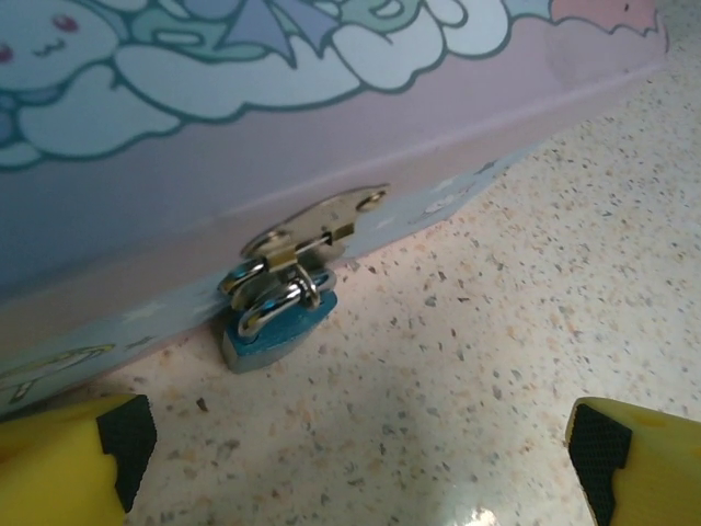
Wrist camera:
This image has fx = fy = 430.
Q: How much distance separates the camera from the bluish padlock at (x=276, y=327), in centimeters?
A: Roughly 9.1 centimeters.
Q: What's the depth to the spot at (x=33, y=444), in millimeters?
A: About 69 millimeters.
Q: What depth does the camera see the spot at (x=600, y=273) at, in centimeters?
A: Around 16.2 centimeters.
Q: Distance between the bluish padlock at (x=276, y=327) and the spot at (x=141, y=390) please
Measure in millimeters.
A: Close to 37 millimeters.
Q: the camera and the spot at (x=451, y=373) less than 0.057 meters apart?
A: no
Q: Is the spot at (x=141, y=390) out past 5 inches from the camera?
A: no
